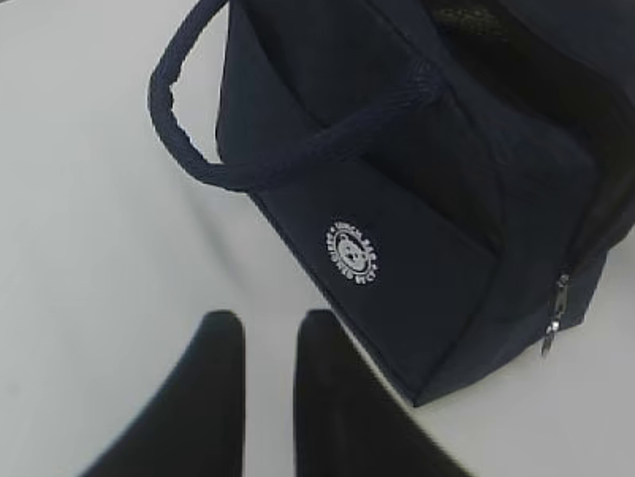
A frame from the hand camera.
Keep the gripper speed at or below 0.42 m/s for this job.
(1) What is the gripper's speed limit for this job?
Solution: 0.42 m/s
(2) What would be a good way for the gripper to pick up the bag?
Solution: Close the fingers around the loop handle that sticks out from the bag and lift gently.
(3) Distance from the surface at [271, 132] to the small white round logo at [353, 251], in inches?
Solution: around 2.9 inches
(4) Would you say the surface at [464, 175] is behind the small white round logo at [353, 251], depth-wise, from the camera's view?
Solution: no
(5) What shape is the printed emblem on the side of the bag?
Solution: The emblem is round.
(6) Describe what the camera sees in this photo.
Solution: A dark navy fabric bag with a loop handle, a white printed logo and a zipper pull rests on a plain pale surface. Two dark gripper fingers reach in from the bottom edge of the view.
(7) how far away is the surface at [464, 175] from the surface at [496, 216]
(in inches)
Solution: around 0.8 inches
